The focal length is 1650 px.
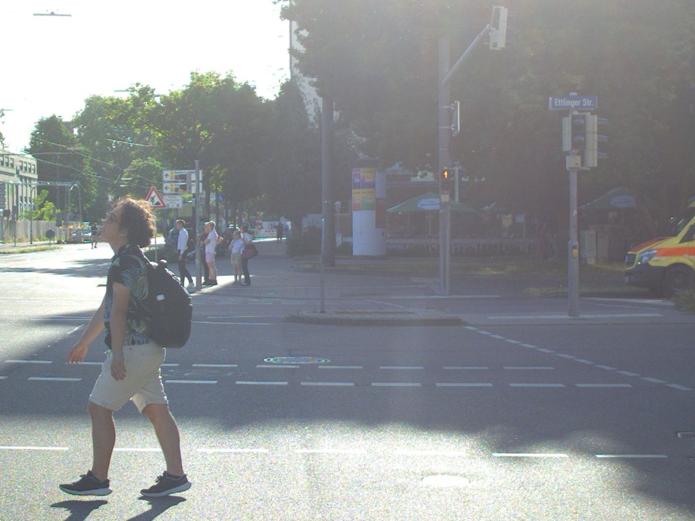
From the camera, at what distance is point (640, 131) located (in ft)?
142

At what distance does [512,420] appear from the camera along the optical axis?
13.9m

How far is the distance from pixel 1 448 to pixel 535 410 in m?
5.14

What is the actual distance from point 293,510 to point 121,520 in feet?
3.32

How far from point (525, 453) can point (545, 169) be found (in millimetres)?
38120

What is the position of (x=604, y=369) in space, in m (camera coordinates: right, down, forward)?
(2.87, 1.20, 18.43)

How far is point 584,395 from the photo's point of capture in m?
15.9

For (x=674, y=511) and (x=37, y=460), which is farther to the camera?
(x=37, y=460)

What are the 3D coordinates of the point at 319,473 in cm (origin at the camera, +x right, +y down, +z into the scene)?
(-18, 137, 1065)

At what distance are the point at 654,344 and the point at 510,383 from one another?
16.9 ft

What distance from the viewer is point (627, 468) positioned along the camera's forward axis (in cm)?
1131

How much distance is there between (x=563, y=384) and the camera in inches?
667

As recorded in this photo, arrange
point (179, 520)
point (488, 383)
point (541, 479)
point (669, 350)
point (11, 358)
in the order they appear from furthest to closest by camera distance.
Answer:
1. point (669, 350)
2. point (11, 358)
3. point (488, 383)
4. point (541, 479)
5. point (179, 520)

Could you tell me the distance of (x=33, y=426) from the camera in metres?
12.9

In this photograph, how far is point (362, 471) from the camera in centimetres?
1083

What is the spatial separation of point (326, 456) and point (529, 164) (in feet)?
124

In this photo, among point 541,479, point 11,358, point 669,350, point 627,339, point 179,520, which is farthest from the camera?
point 627,339

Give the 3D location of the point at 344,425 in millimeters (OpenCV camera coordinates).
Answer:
(-23, 1328, 13367)

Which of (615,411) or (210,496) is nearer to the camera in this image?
(210,496)

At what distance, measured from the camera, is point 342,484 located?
10250 millimetres

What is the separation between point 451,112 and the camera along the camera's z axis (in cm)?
4633

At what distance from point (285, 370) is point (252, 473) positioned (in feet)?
24.7

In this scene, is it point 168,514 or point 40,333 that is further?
point 40,333
